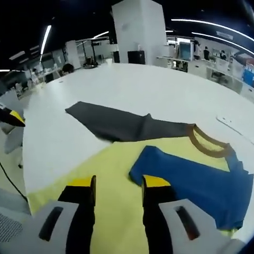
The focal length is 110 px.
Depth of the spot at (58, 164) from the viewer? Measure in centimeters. 22.0 centimeters.
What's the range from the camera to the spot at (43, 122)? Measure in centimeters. 37.0 centimeters.
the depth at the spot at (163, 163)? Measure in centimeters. 20.4 centimeters.
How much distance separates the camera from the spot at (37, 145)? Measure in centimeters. 27.1 centimeters.
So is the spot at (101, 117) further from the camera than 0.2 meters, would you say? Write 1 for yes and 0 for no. 1
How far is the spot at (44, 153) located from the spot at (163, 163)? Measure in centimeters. 30.5 centimeters.
